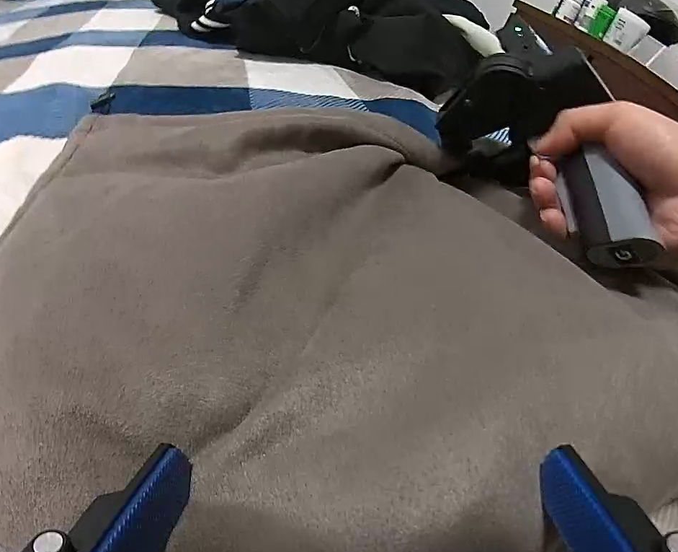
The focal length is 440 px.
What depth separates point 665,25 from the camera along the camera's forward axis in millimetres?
771

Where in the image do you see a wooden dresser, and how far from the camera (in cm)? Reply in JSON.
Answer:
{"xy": [656, 80], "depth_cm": 69.2}

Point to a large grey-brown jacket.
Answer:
(310, 318)

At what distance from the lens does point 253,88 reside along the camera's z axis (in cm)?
44.7

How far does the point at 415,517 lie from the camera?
0.10 metres

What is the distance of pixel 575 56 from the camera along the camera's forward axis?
201 mm

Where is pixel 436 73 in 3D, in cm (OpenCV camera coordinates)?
(12.7, -27.9, 55.7)

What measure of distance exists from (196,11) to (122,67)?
9.08 inches

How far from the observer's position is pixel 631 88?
75.4 cm

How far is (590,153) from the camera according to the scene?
20.4cm

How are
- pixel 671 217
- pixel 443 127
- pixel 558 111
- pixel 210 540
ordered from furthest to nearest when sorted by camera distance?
1. pixel 443 127
2. pixel 558 111
3. pixel 671 217
4. pixel 210 540

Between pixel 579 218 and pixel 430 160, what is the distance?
0.10 meters

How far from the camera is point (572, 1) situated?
90.7 centimetres

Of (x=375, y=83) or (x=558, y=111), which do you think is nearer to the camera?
(x=558, y=111)

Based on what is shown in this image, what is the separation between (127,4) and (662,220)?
36.92 inches

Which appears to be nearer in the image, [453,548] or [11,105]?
[453,548]

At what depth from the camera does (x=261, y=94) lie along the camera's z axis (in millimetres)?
435

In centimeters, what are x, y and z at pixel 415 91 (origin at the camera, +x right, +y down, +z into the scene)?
(10.0, -25.5, 56.9)

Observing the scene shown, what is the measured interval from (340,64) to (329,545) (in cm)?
60.7
